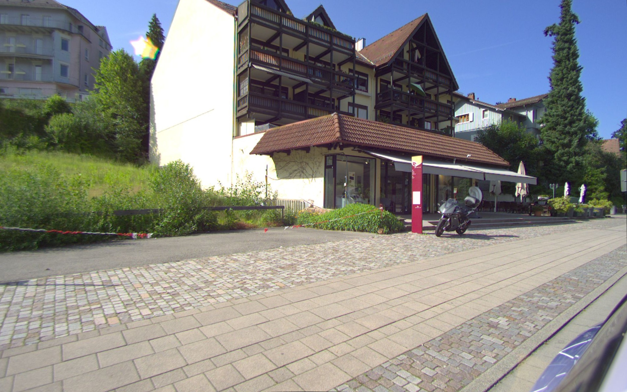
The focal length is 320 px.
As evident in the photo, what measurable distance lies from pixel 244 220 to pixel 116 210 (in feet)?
18.1

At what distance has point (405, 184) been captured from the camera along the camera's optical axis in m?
16.3

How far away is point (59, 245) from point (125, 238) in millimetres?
1668

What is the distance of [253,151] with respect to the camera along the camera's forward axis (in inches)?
682

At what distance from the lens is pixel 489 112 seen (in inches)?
1525

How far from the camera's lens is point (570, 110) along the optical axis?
3290cm

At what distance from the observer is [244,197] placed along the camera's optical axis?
17.7 metres

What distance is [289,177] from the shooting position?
55.7 feet

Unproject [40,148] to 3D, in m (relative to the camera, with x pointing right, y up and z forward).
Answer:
(-23.05, 3.62, 27.80)

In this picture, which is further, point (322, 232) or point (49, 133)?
point (49, 133)

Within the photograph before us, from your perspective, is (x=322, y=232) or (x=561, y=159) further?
(x=561, y=159)

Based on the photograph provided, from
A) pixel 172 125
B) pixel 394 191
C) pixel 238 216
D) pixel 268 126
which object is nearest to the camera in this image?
pixel 238 216

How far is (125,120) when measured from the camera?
108ft

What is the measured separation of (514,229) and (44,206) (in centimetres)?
1603

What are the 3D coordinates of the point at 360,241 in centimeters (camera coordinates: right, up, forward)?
(141, -131, 900)

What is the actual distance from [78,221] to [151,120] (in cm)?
2713

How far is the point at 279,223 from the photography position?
1394 cm

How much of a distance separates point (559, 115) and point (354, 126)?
30.6 meters

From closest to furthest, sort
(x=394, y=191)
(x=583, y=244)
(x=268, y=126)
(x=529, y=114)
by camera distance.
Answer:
(x=583, y=244) < (x=268, y=126) < (x=394, y=191) < (x=529, y=114)

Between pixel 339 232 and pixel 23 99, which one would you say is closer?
pixel 339 232

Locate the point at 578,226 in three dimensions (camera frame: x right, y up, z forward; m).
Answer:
(13.24, -1.60, 15.95)

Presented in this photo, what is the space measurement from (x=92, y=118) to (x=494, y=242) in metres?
35.4

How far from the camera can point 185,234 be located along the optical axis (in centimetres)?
1064
